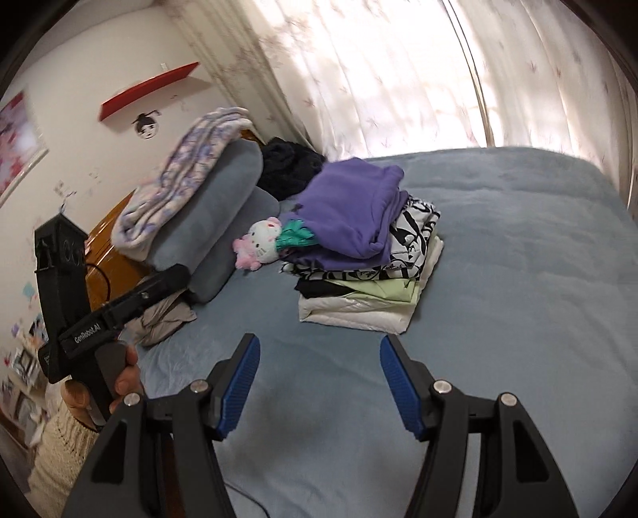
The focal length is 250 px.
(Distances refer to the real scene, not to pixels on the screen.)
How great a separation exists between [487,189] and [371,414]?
802mm

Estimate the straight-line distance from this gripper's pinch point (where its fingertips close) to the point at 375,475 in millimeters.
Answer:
352

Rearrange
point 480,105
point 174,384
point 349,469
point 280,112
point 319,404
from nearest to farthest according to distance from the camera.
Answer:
1. point 349,469
2. point 319,404
3. point 174,384
4. point 480,105
5. point 280,112

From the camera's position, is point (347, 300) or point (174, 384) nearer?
point (347, 300)

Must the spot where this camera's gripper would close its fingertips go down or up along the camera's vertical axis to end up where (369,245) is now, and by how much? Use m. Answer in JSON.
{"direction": "up", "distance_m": 0.083}

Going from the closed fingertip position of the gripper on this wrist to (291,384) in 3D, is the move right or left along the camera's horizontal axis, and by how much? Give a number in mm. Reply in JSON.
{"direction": "left", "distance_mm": 65}

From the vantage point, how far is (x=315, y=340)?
57.3 centimetres

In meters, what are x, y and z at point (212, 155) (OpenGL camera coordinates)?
(-0.370, 0.407, -0.712)

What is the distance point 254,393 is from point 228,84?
1743mm

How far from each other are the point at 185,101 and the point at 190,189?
1084 mm

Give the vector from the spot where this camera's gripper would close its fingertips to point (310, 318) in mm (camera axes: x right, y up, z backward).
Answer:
(-25, -77, -483)

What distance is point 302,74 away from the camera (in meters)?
1.019

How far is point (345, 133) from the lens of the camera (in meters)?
1.247

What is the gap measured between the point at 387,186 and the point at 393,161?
2.587ft

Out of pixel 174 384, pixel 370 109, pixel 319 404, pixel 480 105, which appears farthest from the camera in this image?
pixel 370 109

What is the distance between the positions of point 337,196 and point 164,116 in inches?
56.90

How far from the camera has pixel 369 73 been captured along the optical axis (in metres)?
0.908

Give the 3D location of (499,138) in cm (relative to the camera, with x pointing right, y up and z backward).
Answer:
(91.1, 68.8, -83.6)

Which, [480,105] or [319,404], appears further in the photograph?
[480,105]

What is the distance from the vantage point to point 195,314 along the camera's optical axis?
866mm

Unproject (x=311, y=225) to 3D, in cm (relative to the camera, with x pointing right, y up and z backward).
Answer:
(-1.5, 8.6, -42.5)

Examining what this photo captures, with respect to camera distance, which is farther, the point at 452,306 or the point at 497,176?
the point at 497,176

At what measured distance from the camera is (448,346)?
0.418 meters

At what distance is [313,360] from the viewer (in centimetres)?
53.6

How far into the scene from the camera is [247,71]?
3.512ft

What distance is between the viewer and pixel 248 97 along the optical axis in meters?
1.230

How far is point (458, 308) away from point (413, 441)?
29.2 cm
